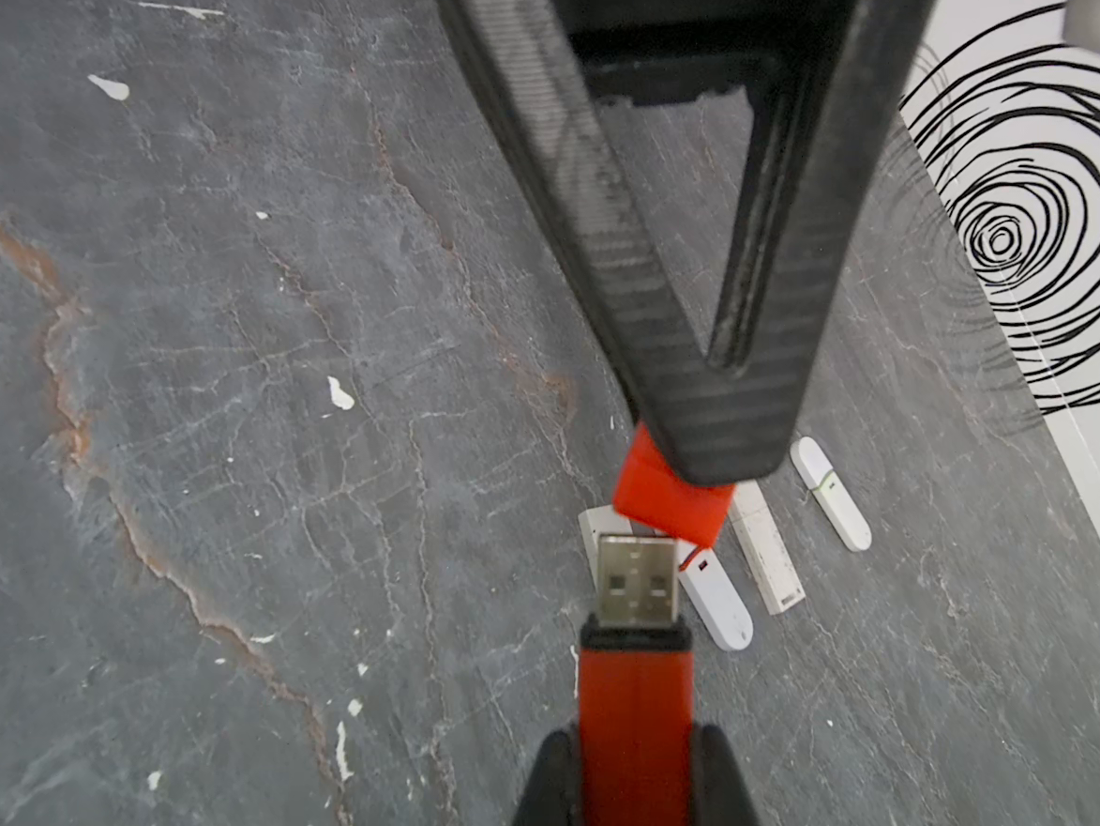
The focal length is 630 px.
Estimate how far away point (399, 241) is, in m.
0.240
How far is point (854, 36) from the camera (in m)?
0.075
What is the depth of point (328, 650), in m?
0.178
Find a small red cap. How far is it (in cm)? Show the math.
Pixel: (683, 510)
Endpoints: (623, 466), (728, 509)
Span in pixels = sqrt((728 - 623)^2 + (509 - 466)^2) = 113 px
True span ≈ 1.7 cm
Depth = focal length * true span / span in pixels = 630 * 1.7 / 113 = 9.5 cm
